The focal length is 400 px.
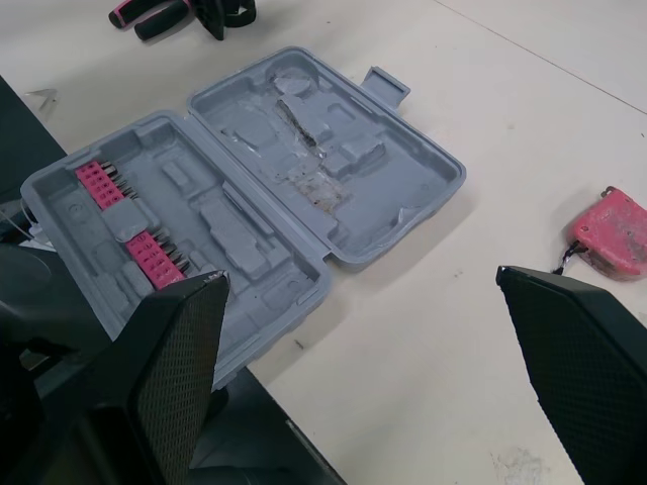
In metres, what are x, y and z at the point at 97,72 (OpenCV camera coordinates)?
(-0.223, -0.165, 0.377)

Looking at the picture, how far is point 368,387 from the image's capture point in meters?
0.223

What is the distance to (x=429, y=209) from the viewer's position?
265 millimetres

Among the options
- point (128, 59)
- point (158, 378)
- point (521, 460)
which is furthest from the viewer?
point (128, 59)

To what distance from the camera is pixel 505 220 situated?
28.3cm

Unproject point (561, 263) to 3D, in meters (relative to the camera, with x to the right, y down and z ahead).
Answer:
(0.158, 0.014, 0.266)

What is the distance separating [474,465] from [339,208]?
173 millimetres

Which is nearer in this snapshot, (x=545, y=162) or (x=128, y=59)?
(x=545, y=162)

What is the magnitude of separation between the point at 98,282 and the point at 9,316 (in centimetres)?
14.3

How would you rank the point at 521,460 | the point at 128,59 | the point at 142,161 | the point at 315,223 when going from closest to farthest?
the point at 521,460 → the point at 315,223 → the point at 142,161 → the point at 128,59

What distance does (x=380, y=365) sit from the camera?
0.229 m

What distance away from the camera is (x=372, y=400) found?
0.219 metres

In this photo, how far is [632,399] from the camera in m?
0.061

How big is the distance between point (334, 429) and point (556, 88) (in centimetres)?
36.2

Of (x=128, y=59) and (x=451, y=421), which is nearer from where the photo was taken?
(x=451, y=421)

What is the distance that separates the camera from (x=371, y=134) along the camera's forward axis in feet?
1.009

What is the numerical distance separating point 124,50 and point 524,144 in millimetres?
392

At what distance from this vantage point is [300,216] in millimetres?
268

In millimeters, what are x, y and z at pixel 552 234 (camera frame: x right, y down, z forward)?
(159, -5, 278)

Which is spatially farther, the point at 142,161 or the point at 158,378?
the point at 142,161

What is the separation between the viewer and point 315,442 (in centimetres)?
20.8

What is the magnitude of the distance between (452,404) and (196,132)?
0.854 ft

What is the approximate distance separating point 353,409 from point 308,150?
18.9cm
